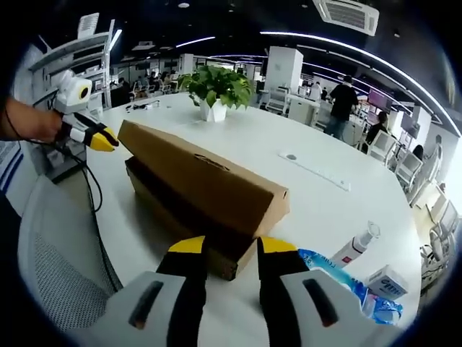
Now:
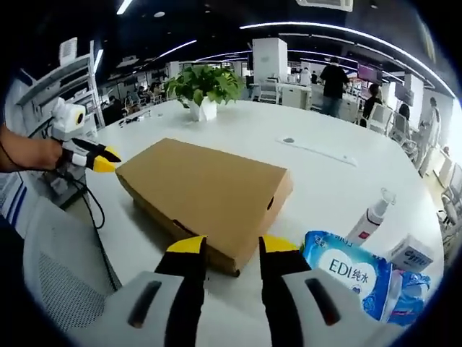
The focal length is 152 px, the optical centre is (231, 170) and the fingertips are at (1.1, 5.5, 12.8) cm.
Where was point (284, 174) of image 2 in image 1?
[284, 193]
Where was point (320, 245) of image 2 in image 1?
[307, 262]
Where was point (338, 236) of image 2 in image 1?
[324, 257]
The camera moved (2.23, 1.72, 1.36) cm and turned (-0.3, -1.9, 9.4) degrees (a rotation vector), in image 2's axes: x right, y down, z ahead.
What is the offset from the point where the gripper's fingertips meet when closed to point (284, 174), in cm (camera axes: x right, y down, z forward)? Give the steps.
Same point in image 1: (284, 193)
Lens distortion: small
Without the rotation = (284, 193) rotated by (0.3, 1.9, -9.4) degrees = (293, 183)
Parallax in x = 293 - 284 = 9 px, too small to triangulate
Depth: about 20.2 cm
Right of the camera: about 7.4 cm
Down from the camera: about 0.5 cm
Offset = (right, down, depth) - fingertips = (7.4, 0.5, 20.2) - (1.1, 5.5, 12.8) = (6.3, -5.0, 7.4) cm
Between the fingers? no
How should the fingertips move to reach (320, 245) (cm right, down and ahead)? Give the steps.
Same point in image 1: (307, 262)
Lens distortion: too large to triangulate
Depth: about 16.1 cm
Right of the camera: about 11.9 cm
Down from the camera: about 10.0 cm
Offset = (right, down, depth) - fingertips = (11.9, 10.0, 16.1) - (1.1, 5.5, 12.8) = (10.8, 4.5, 3.3) cm
Between the fingers? no
